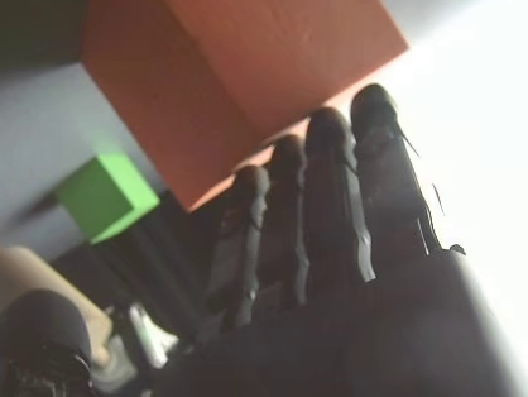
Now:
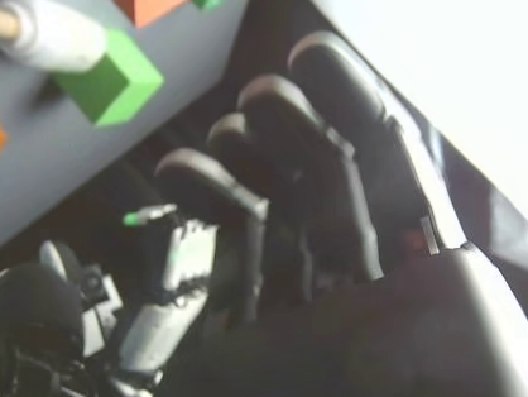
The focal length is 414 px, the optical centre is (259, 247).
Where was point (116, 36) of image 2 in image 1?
[120, 161]
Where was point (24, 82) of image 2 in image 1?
[28, 199]
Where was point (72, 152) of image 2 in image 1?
[41, 245]
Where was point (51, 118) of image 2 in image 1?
[37, 222]
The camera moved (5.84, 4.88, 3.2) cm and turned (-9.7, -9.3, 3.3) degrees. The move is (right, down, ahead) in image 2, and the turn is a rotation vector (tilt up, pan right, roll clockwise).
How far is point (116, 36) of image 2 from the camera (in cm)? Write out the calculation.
Match in image 1: (120, 161)
Lens distortion: small
With the camera's turn undone = (120, 161) rotated by (9.7, 9.3, -3.3) degrees = (180, 96)
Disparity in x = 180 - 116 = 64 px
Pixels from centre = 180 - 259 = -79 px
Depth = (focal length * move right - pixels from centre * move ahead) / disparity = (414 * 5.84 - (-79) * 3.2) / 64 = (2417.76 - (-252.8)) / 64 = 2670.56 / 64 = 41.7 cm
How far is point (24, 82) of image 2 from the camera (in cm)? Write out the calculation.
Match in image 1: (28, 199)
Lens distortion: small
With the camera's turn undone = (28, 199) rotated by (9.7, 9.3, -3.3) degrees = (100, 143)
Disparity in x = 100 - 24 = 76 px
Pixels from centre = 100 - 259 = -159 px
Depth = (focal length * move right - pixels from centre * move ahead) / disparity = (414 * 5.84 - (-159) * 3.2) / 76 = (2417.76 - (-508.8)) / 76 = 2926.56 / 76 = 38.5 cm
